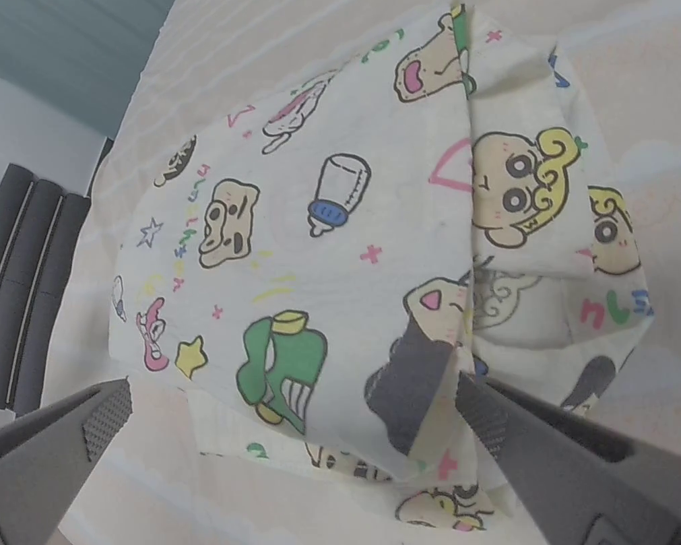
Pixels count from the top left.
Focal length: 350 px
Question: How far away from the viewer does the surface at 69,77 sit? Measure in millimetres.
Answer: approx. 1330 mm

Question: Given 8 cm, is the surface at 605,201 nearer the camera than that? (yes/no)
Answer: no

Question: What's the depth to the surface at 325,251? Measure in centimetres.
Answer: approx. 13.5 cm

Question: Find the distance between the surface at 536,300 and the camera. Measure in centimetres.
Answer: approx. 10.6 cm

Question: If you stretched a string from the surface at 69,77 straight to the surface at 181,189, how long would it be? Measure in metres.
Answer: approx. 2.017 m

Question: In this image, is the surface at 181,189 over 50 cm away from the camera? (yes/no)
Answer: no

